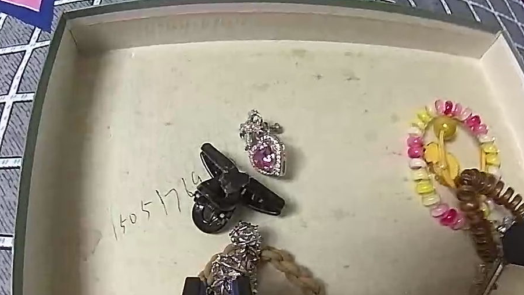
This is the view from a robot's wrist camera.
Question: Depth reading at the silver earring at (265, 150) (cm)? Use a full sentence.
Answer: From the lens, the silver earring at (265, 150) is about 15.7 cm away.

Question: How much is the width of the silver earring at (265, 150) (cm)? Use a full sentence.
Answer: The silver earring at (265, 150) is roughly 1.7 cm across.

